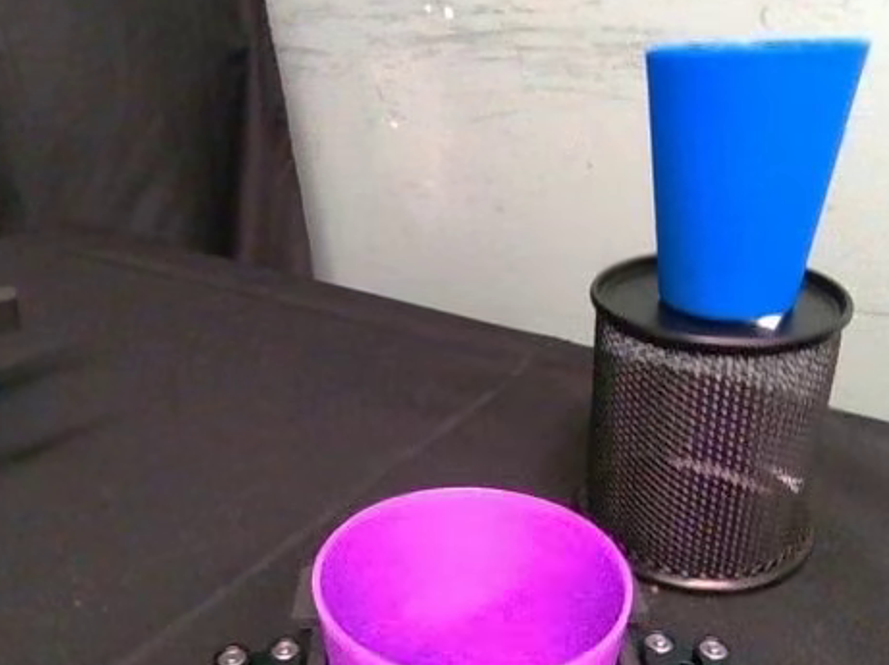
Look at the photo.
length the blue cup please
around 0.084 metres
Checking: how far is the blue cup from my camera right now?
around 0.211 metres
